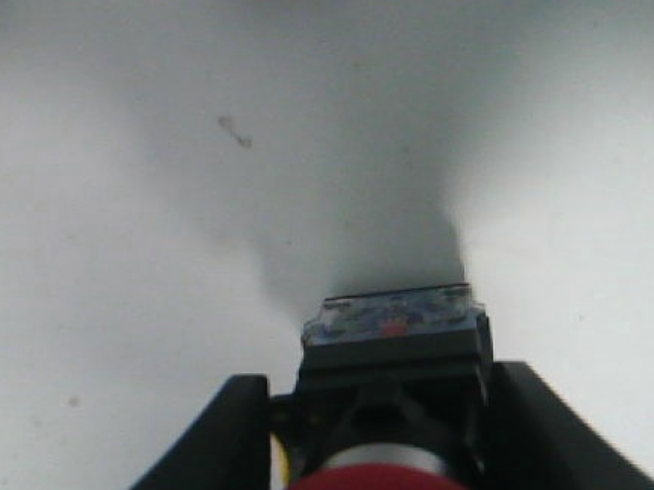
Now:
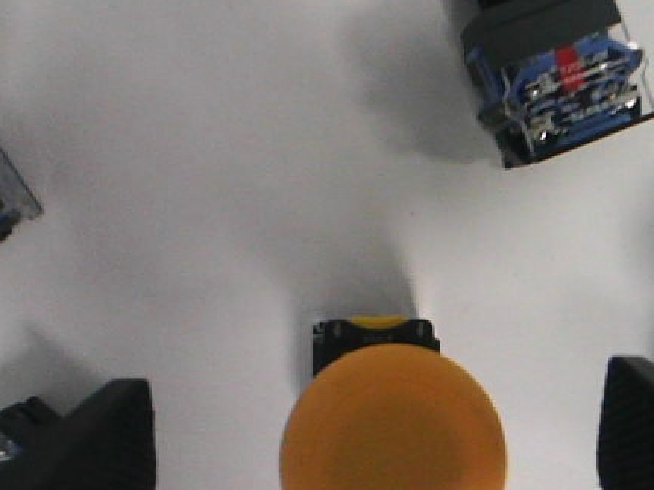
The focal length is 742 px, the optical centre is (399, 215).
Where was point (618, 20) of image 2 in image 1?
out of view
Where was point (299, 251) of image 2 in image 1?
out of view
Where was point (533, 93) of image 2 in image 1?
out of view
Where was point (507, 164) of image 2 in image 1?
out of view
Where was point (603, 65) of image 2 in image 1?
out of view
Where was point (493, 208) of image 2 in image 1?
out of view
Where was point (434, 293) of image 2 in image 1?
out of view
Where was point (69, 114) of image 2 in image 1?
out of view
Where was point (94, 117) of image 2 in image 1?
out of view
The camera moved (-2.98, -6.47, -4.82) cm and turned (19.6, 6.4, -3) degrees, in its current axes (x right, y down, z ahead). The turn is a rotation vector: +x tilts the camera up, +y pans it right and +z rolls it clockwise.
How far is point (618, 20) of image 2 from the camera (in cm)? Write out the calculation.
Match in image 1: out of view, so can't triangulate
Estimated depth ≈ 18.6 cm
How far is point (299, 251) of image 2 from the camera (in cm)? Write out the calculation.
Match in image 1: out of view, so can't triangulate
Estimated depth ≈ 20.7 cm
